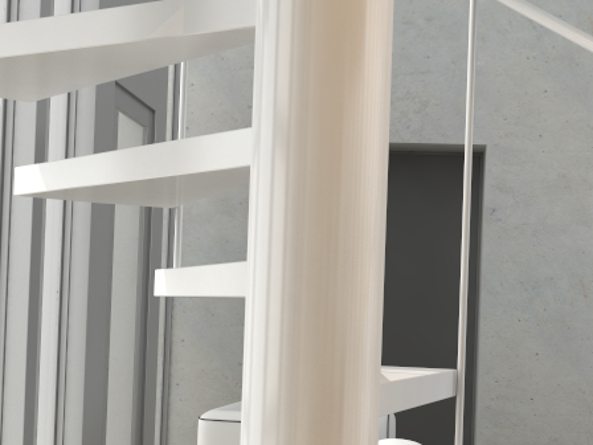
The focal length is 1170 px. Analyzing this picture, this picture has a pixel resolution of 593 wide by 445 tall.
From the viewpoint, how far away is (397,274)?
7091mm

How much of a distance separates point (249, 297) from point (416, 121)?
5.24 m

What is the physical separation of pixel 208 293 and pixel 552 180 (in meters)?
4.82

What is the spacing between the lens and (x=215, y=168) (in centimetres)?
188

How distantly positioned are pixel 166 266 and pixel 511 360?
207cm

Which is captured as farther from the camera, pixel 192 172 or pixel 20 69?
pixel 20 69

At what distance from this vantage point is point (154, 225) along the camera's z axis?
6034 mm

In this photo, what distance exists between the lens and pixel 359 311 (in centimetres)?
162

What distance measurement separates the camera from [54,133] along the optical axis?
188 inches

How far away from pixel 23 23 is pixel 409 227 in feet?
17.1

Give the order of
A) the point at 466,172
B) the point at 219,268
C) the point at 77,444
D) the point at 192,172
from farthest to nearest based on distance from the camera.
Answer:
the point at 77,444 → the point at 466,172 → the point at 219,268 → the point at 192,172

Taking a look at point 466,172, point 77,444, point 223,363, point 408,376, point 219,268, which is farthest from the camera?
point 223,363

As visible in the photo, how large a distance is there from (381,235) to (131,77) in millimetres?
4006

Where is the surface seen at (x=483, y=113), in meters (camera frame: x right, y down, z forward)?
(1.07, -0.62, 6.76)

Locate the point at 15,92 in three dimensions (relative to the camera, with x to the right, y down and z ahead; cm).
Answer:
(-57, -26, 240)

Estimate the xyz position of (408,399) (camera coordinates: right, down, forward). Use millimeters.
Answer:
(213, 336, 2217)

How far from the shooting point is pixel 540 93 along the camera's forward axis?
265 inches

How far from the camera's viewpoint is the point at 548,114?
6718mm

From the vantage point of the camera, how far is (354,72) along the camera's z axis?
163 centimetres

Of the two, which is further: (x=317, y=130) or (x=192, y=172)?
(x=192, y=172)

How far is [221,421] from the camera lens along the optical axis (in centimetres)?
451

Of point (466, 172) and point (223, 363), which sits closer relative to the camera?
point (466, 172)

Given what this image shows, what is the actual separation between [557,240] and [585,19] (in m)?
1.27
